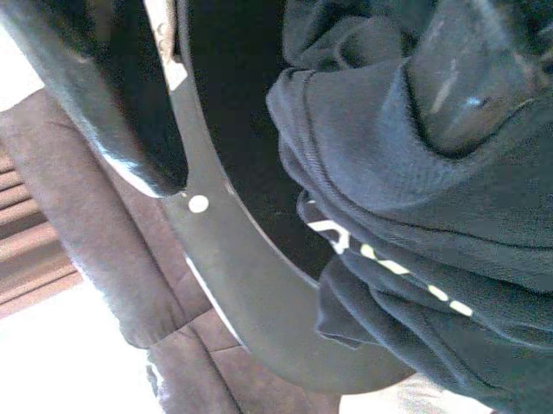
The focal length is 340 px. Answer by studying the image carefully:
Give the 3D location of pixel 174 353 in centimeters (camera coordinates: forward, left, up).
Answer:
(94.4, 27.7, -39.7)

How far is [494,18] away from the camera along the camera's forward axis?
0.197ft

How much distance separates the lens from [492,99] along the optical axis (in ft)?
0.207

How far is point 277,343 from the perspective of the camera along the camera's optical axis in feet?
1.147

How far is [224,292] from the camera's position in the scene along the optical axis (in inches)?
14.84

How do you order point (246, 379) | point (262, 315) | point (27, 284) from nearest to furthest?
point (262, 315) < point (246, 379) < point (27, 284)

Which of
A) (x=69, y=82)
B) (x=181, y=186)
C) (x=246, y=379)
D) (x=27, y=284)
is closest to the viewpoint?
(x=69, y=82)

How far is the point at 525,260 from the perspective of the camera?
0.266 feet

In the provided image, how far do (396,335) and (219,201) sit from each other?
252 mm

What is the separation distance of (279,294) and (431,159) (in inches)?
12.06

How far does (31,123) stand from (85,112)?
3.873 ft

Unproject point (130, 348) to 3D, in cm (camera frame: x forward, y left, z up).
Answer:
(97.4, 41.3, -39.7)

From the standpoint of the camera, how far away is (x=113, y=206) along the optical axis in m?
0.989

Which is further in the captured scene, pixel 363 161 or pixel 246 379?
pixel 246 379

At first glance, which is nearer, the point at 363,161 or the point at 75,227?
the point at 363,161

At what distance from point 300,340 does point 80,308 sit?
3.526 feet

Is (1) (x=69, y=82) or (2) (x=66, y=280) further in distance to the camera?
(2) (x=66, y=280)

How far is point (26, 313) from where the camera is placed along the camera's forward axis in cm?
110.3

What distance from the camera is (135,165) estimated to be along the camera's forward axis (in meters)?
0.073

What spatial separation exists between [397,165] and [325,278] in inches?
7.10

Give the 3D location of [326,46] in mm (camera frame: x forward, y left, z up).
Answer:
(205, -31, 99)

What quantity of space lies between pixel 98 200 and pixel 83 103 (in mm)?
1043

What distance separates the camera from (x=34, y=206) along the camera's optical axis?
1.175 meters
